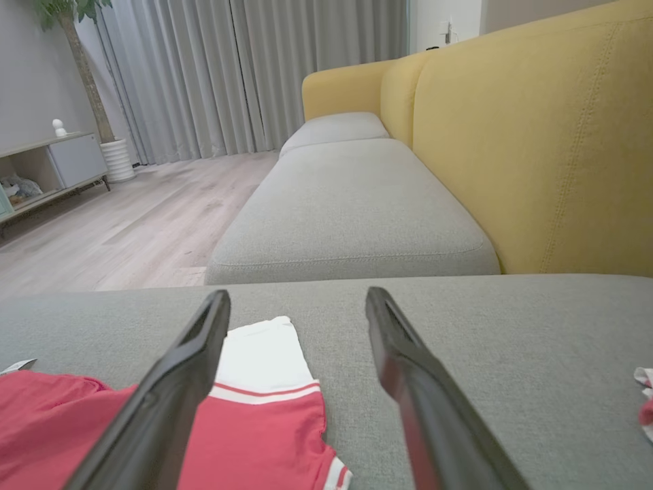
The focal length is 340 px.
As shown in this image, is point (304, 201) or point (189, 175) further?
point (189, 175)

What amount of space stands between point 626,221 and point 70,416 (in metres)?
0.69

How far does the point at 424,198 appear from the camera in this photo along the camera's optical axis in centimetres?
79.2

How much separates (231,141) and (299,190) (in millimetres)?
3052

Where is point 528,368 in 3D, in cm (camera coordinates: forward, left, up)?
(29.4, -17.2, -10.6)

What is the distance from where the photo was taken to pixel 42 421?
0.777ft

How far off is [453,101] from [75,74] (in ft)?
11.18

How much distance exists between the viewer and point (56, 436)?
237mm

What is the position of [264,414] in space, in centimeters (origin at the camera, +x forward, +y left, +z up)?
(25.2, 4.8, -13.3)

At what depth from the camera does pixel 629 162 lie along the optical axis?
0.47m

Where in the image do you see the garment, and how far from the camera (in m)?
[258, 415], 0.251 m

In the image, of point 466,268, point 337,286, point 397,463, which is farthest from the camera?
point 466,268

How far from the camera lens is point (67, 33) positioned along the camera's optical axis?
258.7 cm

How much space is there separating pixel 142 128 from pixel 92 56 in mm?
756

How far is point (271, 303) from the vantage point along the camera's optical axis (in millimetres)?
420

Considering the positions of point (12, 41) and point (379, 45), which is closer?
point (12, 41)

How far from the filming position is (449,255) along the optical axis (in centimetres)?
60.4

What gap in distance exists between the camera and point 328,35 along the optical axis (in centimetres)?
326.3
